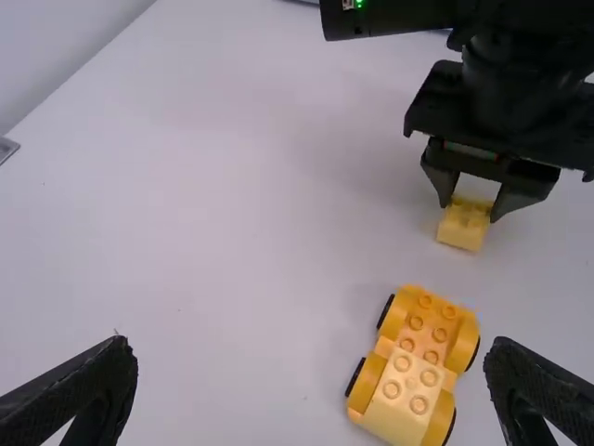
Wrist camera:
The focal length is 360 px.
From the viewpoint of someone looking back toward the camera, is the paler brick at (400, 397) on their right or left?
left
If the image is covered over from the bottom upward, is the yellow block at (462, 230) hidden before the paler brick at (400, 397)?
no
